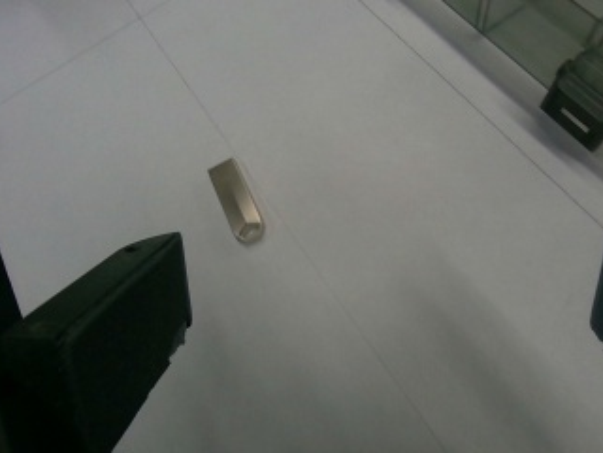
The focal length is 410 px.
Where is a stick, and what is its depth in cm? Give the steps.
Pixel: (236, 201)
Opposite edges: (220, 165), (254, 241)
Span in the image = sqrt((254 - 220)^2 + (241 - 165)^2) = 83 px
Real span ≈ 3.6 cm
Depth = focal length * real span / span in the image = 410 * 3.6 / 83 = 17.8 cm
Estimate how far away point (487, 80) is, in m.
0.173
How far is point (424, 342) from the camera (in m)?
0.142
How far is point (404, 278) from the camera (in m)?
0.150
